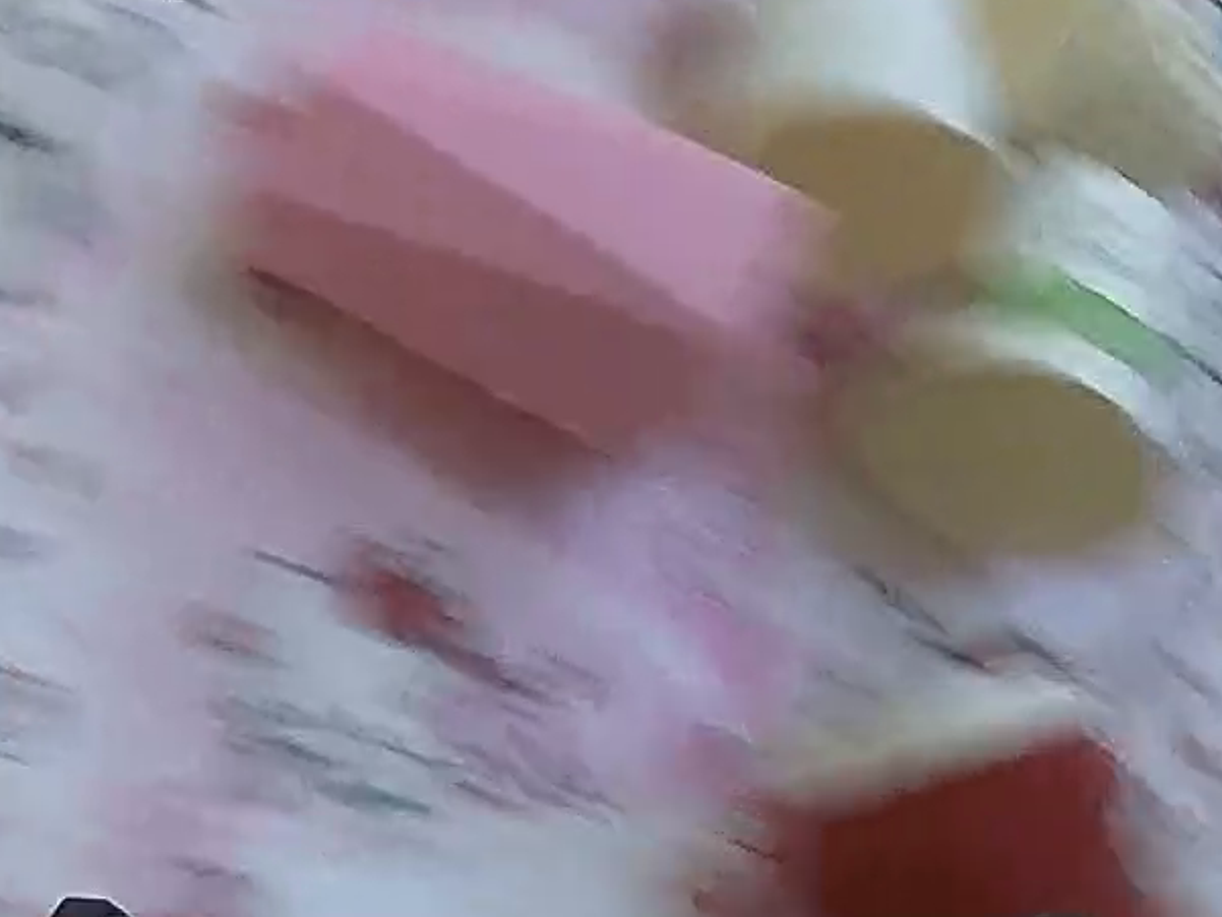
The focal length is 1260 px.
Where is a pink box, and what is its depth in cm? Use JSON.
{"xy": [503, 230], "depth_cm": 21.0}
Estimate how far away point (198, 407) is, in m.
0.234
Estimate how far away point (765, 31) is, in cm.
25.0
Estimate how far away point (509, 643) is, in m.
0.251
